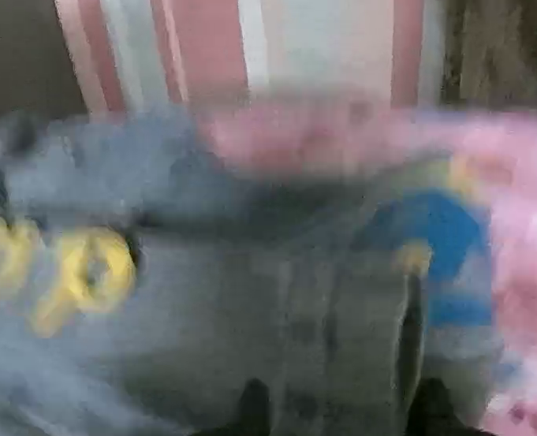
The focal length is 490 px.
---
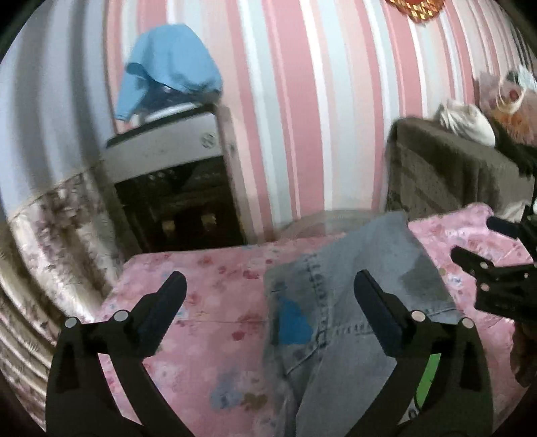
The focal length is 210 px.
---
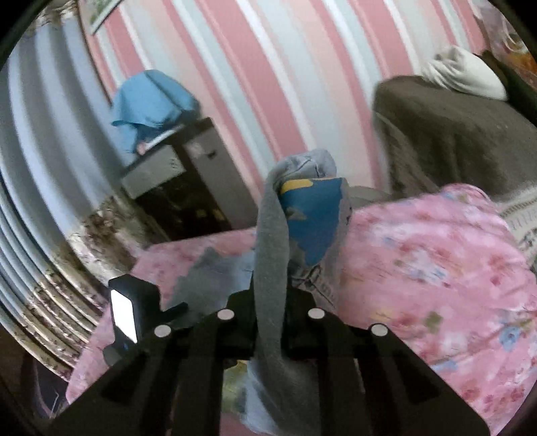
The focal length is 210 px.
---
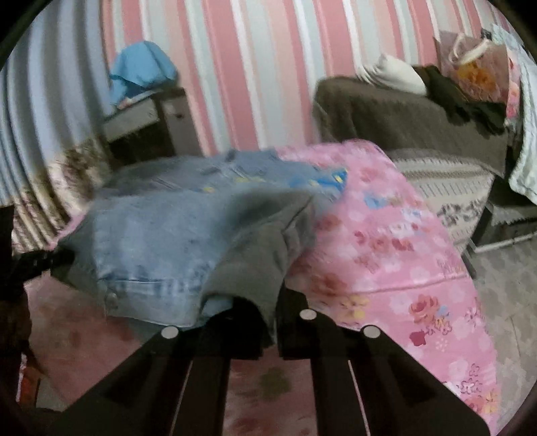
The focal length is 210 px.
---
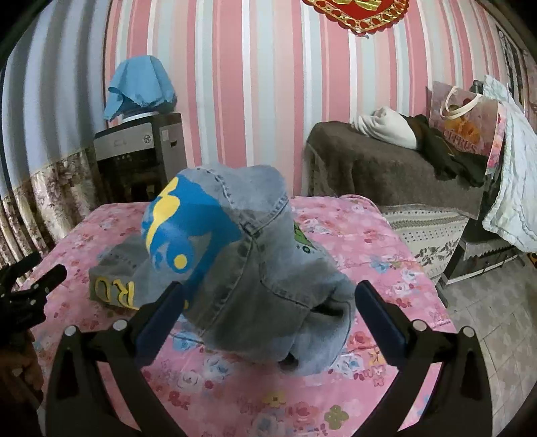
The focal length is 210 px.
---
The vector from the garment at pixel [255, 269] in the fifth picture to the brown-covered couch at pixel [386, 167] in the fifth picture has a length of 55.1 cm.
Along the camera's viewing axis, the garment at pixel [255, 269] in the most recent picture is 18.2 cm out.
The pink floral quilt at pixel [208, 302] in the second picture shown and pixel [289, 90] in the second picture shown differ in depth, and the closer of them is the pink floral quilt at pixel [208, 302] in the second picture shown.
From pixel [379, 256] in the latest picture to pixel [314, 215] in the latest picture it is 20.4 cm.
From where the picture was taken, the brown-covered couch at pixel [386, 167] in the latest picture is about 54.1 cm away.
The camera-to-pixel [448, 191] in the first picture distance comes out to 15.5 cm.
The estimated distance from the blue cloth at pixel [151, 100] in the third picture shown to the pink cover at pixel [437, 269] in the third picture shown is 87.7 cm.
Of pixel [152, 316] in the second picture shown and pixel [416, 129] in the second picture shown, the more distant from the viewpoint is pixel [416, 129] in the second picture shown.
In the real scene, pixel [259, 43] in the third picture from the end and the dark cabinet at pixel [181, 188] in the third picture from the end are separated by 61.4 cm, point to point.
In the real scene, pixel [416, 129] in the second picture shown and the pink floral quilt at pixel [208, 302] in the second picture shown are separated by 82.2 cm, point to point.
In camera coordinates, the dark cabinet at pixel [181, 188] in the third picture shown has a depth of 65.5 cm.
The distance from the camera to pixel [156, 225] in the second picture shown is 58.5 cm.
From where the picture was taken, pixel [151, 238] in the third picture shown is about 90.1 cm away.
